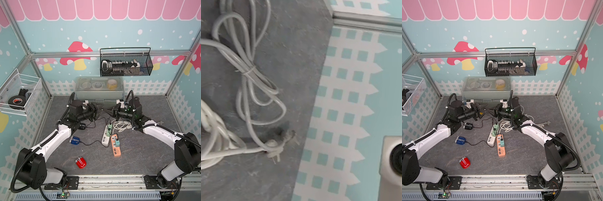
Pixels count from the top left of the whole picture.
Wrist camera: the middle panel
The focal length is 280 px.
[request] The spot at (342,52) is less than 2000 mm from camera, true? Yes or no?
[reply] Yes
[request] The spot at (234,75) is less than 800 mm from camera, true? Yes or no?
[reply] Yes
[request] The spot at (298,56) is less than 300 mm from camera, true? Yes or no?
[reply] No
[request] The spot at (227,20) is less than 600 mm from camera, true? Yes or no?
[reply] Yes
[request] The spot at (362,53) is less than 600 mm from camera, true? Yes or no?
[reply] No
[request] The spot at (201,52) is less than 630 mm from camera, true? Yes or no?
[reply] Yes
